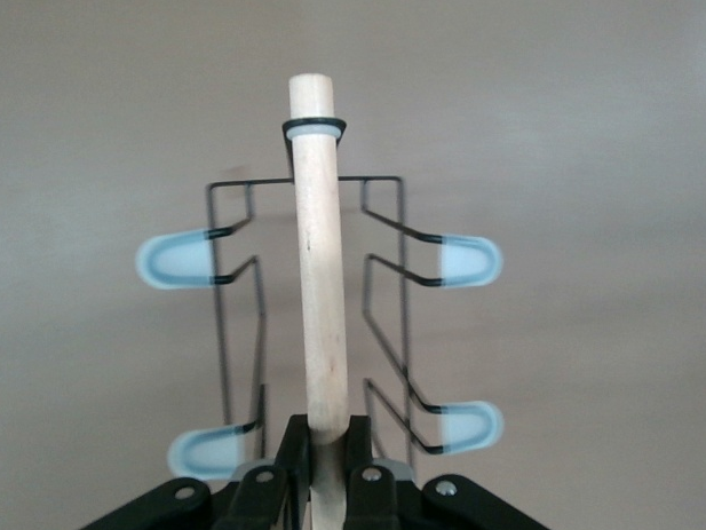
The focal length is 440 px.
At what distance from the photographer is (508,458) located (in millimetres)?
459

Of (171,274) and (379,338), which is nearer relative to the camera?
(171,274)

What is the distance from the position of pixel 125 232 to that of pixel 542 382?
1.487 feet

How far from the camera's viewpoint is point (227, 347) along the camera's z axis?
1.506 ft

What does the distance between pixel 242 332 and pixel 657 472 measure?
459mm

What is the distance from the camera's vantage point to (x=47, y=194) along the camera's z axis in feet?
1.475

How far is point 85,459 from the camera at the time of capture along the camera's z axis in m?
0.477

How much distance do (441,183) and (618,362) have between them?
25.7cm

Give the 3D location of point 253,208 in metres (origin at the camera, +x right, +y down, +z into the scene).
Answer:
(-0.099, -0.056, 0.444)

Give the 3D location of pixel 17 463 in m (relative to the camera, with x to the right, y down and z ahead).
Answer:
(-0.365, 0.216, 0.480)

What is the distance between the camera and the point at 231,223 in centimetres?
44.6

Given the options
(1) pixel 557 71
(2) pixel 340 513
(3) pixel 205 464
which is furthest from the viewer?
(1) pixel 557 71

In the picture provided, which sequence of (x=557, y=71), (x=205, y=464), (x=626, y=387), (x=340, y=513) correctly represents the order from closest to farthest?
(x=340, y=513) < (x=205, y=464) < (x=557, y=71) < (x=626, y=387)

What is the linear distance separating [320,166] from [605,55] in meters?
0.410

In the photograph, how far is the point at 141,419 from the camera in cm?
47.0

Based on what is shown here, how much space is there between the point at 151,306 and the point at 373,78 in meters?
0.319

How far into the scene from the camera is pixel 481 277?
0.553 ft

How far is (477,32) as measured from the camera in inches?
16.52

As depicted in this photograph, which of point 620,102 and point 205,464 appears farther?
point 620,102

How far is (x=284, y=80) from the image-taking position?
16.94 inches

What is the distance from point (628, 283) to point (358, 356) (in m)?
0.281

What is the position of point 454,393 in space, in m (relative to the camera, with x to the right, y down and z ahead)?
(0.105, 0.133, 0.455)
